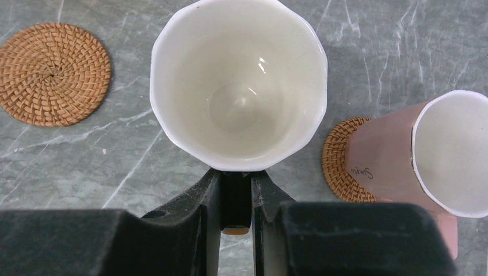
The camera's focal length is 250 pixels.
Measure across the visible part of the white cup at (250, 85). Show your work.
Actual size ≈ 8.0 cm
Edges: (150, 85), (326, 85)
Size in the image = 326 − 150 = 176 px
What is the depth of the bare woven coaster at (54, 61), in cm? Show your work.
Actual size ≈ 10.4 cm
Edges: (55, 23), (55, 125)
Size in the image = 125 − 23 = 102 px
Distance from the camera = focal length × actual size ÷ size in the image = 250 × 10.4 ÷ 102 = 25.5 cm
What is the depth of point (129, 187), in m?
0.243
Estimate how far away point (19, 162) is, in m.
0.233
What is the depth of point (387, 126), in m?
0.191
